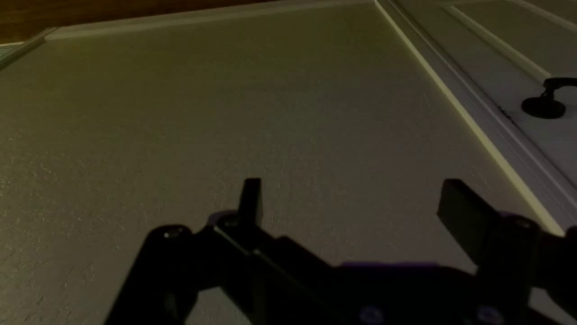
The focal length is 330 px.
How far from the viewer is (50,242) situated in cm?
46.8

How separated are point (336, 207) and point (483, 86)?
444 mm

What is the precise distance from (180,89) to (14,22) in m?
1.074

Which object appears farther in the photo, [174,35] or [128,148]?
[174,35]

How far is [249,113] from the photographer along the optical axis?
678 mm

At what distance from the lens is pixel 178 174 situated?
55.2cm

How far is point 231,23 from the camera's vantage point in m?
1.171

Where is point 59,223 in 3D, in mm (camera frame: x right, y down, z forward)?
(-345, 89, 495)

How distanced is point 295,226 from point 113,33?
1.180m

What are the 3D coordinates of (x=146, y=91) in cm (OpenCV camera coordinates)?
(-35.4, -17.8, 81.3)

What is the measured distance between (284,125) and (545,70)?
1.840 feet

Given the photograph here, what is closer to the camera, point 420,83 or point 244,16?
point 420,83

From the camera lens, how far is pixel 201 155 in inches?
23.11

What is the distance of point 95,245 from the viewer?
1.487ft

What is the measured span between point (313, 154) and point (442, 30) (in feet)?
2.070

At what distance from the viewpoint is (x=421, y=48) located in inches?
32.60

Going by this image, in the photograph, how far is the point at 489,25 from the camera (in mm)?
916

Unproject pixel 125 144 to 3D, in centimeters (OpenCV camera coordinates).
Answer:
(-32.0, -3.8, 64.0)

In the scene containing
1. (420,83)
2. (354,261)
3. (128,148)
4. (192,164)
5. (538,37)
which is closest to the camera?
(354,261)

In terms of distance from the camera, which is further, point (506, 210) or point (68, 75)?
point (68, 75)

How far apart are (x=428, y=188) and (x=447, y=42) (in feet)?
1.843

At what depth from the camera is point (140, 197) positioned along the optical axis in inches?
20.44

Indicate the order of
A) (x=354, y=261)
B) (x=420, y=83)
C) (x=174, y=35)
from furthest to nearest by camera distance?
(x=174, y=35)
(x=420, y=83)
(x=354, y=261)
